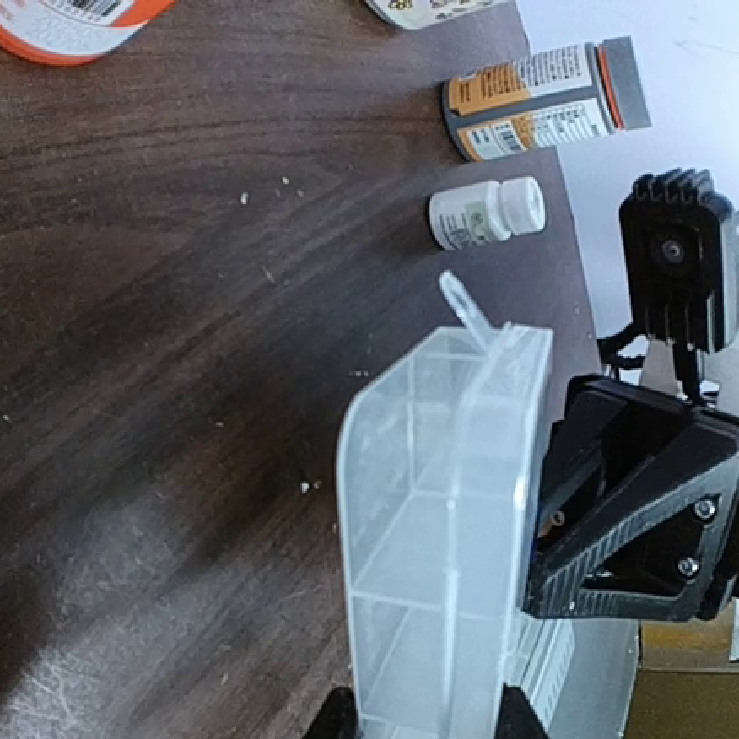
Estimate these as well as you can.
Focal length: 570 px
Someone behind the camera is looking at the small white bottle at x=488, y=211. Which way should they turn their head to see the orange bottle at x=49, y=32, left or right?
left

Between the small white bottle at x=488, y=211 and the orange bottle at x=49, y=32, which would max() with key set to pixel x return, the orange bottle at x=49, y=32 or the small white bottle at x=488, y=211?
the small white bottle

